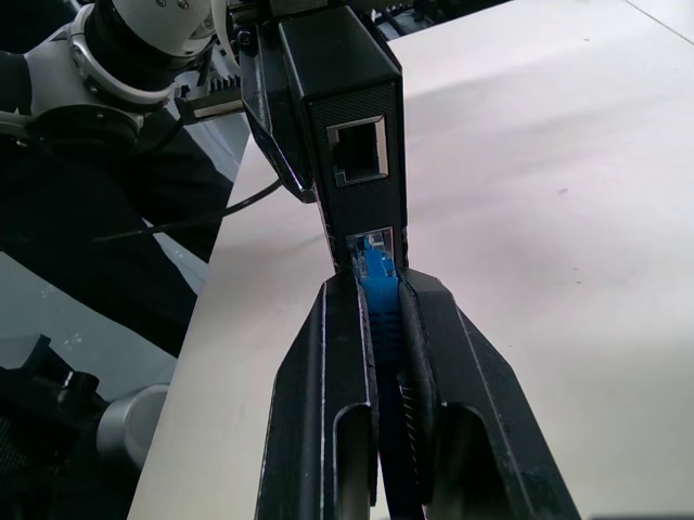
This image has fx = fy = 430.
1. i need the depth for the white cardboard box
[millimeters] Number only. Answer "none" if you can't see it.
none
2. If you measured straight from the box at 347,129 to pixel 29,382 with a ruler, what would you get in millimeters? Number only. Answer "none" if you can't see it.
521
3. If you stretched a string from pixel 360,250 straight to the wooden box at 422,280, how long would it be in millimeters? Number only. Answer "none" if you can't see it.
none
